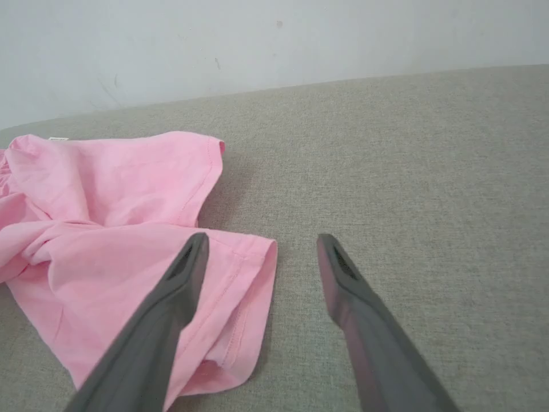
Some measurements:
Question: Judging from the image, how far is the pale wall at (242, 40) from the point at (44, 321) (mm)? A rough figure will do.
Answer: 482 mm.

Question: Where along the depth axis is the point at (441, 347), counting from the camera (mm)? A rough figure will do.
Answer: 153 mm.

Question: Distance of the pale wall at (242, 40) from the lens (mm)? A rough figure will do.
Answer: 482 mm.

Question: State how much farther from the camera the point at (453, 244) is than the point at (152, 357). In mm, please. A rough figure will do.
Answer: 126 mm.

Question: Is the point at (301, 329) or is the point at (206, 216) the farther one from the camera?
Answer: The point at (206, 216).

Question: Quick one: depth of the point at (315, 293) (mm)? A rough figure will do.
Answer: 179 mm.

